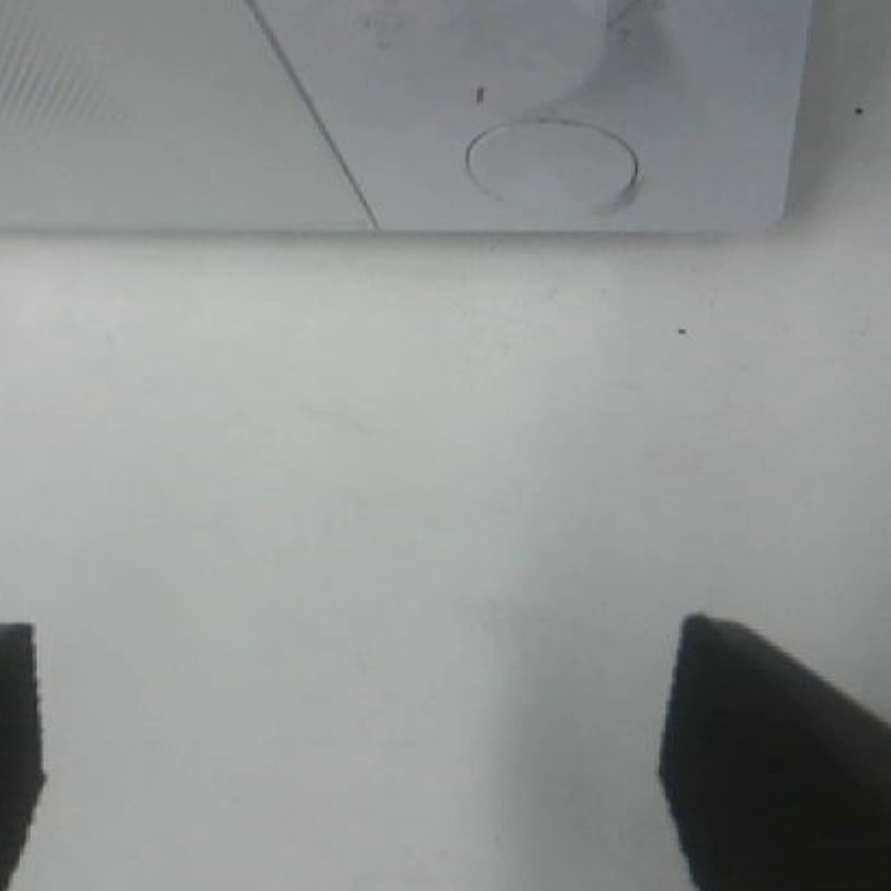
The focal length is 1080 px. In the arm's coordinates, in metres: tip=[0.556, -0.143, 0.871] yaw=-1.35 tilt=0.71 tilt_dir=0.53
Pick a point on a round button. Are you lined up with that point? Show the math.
Round button: at (551, 163)
Going straight down, the gripper lands at: (485, 728)
Offset right in the image ≈ 0.023 m
Offset up in the image ≈ 0.114 m
Image right, in the arm's axes = (cos(yaw), sin(yaw)) = (cos(-1.35), sin(-1.35)) = (0.219, -0.976)
Image up, in the arm's axes = (-sin(yaw), cos(yaw)) = (0.976, 0.219)
Move = offset right × image right + offset up × image up = 0.023 × (0.219, -0.976) + 0.114 × (0.976, 0.219) = (0.116, 0.003) m
New position = tip + move = (0.556, -0.143) + (0.116, 0.003) = (0.672, -0.140) m
Distance to move = √(0.116² + 0.003²) = 0.116 m
Lined up (within 0.02 m)? 0.116 ≥ 0.02, so no
